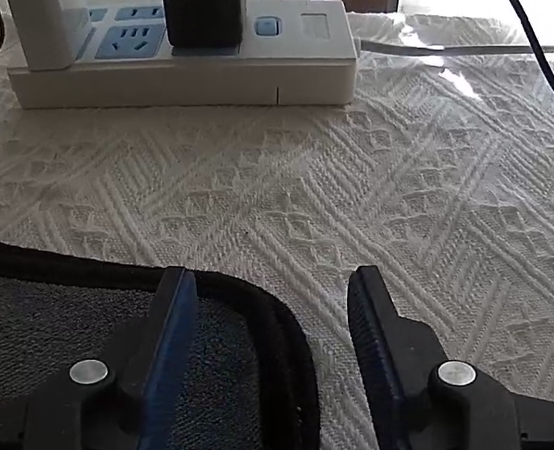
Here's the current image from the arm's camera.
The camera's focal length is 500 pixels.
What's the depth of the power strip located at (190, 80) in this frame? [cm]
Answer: roughly 23.7 cm
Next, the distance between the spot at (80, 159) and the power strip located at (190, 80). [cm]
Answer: roughly 6.7 cm
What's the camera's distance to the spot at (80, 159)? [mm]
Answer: roughly 223 mm
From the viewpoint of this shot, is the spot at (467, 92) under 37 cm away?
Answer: yes
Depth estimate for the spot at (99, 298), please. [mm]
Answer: roughly 171 mm
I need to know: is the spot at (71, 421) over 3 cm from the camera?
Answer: yes
